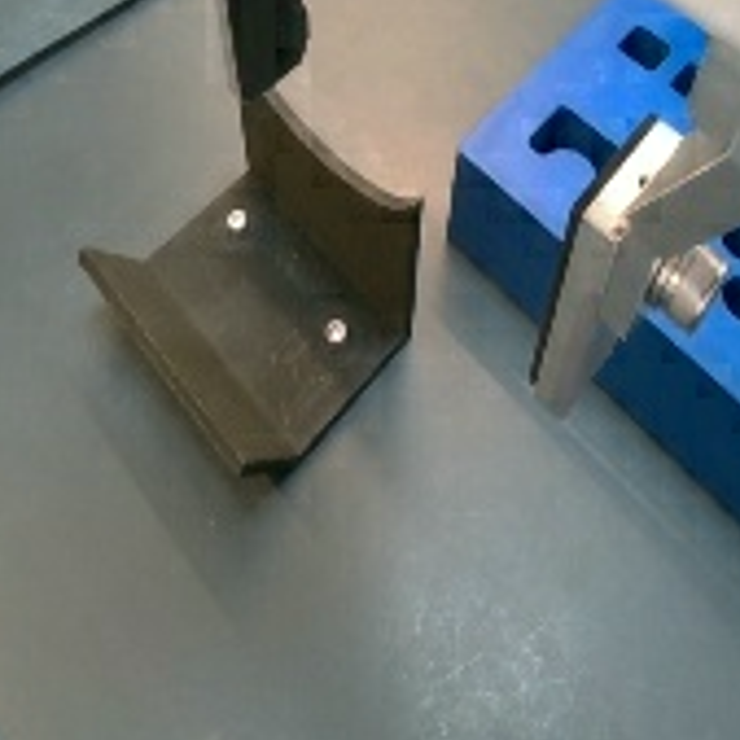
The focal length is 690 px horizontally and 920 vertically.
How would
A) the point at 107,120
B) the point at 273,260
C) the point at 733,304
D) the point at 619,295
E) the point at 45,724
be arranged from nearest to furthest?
1. the point at 619,295
2. the point at 45,724
3. the point at 733,304
4. the point at 273,260
5. the point at 107,120

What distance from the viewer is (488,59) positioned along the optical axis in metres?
0.432

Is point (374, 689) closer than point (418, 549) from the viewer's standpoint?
Yes

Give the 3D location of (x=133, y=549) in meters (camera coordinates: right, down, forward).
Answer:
(-0.102, 0.058, 0.297)

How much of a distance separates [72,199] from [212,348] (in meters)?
0.121

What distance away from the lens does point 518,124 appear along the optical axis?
1.102 ft

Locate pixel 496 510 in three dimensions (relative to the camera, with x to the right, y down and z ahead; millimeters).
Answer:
(56, 46, 306)

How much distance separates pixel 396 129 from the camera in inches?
15.93

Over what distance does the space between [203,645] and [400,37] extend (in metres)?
0.307

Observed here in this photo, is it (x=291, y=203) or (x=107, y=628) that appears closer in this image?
(x=107, y=628)

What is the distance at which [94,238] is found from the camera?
0.367 meters

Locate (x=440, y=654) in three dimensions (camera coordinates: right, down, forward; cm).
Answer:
(2.8, 8.6, 28.0)

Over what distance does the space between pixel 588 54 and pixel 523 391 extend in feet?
0.472

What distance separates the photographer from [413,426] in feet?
1.060

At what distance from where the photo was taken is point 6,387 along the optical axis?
32.9 cm

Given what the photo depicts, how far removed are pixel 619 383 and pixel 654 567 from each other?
0.064 meters

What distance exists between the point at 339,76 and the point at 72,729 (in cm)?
30.4

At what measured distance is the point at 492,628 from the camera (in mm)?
285

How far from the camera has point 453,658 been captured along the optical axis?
0.919 ft

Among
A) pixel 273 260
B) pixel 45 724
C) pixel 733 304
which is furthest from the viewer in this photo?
pixel 273 260

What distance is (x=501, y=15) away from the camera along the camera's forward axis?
1.479 ft

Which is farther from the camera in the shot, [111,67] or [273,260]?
[111,67]

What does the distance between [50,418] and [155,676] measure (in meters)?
0.110
